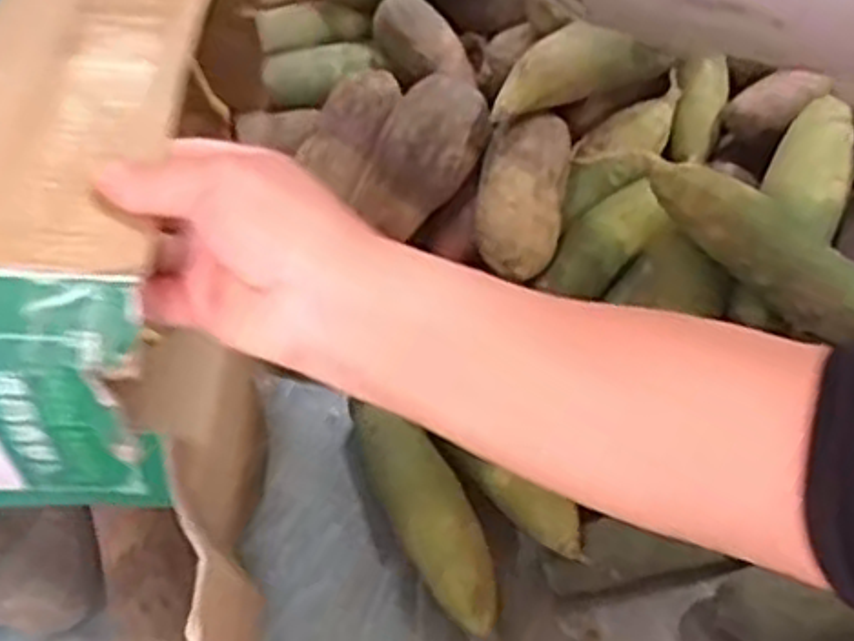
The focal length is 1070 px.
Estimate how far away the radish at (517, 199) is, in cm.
81.5
